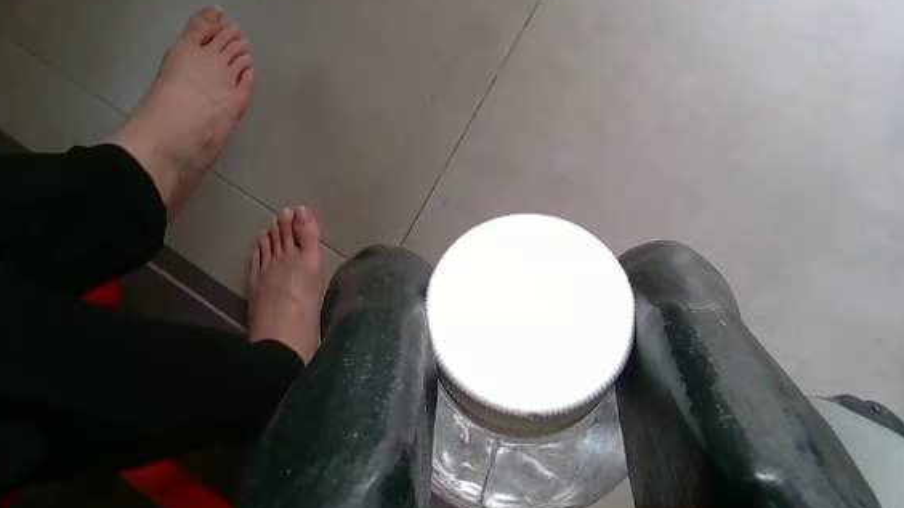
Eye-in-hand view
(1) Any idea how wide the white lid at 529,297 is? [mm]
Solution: I'd say 26 millimeters.
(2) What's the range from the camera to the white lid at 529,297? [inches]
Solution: 3.2 inches, roughly.
